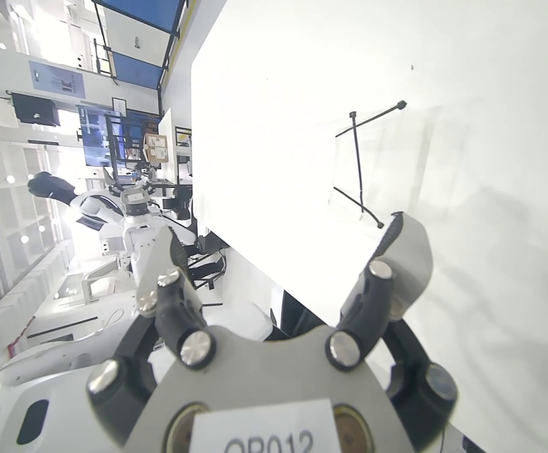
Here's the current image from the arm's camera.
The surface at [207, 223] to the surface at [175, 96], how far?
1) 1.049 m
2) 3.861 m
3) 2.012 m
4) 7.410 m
2
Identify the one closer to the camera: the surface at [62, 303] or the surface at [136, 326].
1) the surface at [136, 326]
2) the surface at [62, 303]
1
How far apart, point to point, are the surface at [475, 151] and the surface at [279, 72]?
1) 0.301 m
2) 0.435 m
1
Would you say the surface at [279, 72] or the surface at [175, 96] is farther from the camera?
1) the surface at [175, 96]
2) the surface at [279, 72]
1
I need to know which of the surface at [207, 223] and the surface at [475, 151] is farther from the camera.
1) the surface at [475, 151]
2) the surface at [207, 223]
2
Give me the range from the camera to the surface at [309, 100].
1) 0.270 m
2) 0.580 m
1
